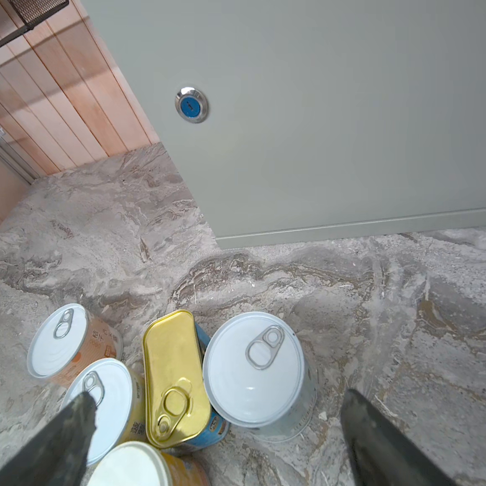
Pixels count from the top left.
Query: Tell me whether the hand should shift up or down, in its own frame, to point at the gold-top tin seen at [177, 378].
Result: down
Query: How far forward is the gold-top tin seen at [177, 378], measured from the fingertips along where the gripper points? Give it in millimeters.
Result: 99 mm
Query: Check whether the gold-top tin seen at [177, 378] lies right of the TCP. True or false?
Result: false
